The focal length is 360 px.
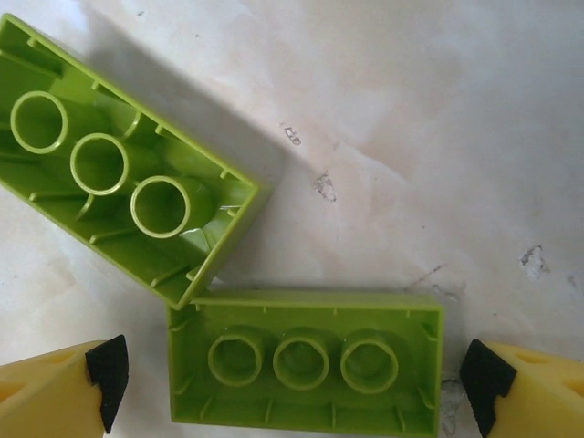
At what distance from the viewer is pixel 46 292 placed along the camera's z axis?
0.10 m

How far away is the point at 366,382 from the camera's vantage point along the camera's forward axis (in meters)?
0.09

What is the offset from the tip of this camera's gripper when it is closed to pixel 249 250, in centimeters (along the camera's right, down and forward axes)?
(-1.2, -2.8, 0.2)

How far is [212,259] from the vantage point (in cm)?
7.8

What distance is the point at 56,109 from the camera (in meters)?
0.08

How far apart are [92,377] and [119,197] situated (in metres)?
0.04

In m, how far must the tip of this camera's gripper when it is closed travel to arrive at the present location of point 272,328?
0.01

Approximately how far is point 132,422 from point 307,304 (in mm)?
68

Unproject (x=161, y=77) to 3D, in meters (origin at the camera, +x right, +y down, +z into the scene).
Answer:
(-0.035, -0.038, 0.094)

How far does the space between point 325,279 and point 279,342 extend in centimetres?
2.0

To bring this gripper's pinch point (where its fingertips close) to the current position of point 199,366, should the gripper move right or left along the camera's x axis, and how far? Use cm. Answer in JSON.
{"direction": "left", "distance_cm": 2.5}

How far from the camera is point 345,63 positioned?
3.51 inches

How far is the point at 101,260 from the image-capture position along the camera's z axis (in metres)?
0.10

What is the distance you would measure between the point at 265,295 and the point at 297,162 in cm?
3.4

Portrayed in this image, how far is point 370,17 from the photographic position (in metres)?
0.09

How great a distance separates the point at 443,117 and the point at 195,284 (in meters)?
0.07

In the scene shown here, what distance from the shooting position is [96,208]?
84 mm

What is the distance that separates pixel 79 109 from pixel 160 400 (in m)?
0.08

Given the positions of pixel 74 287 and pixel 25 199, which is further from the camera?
pixel 74 287

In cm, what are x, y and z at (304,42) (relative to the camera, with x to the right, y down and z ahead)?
(0.3, -4.5, 9.0)

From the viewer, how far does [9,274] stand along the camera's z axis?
10.4 centimetres

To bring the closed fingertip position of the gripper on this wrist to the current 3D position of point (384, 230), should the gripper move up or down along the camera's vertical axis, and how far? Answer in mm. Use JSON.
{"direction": "up", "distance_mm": 33}

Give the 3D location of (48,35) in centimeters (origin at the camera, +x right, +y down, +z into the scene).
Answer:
(-6.6, -5.1, 9.6)
